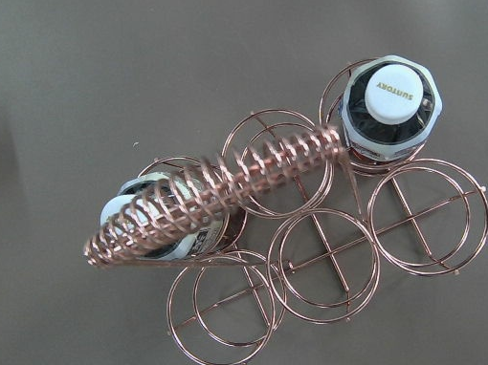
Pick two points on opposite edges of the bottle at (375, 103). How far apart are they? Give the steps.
Actual size ≈ 5.8 cm
Endpoints: (344, 91), (431, 127)
Size in the image = sqrt((431 - 344)^2 + (127 - 91)^2) = 94 px
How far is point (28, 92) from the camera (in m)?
0.508
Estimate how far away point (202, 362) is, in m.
0.455
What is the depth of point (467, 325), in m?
0.430
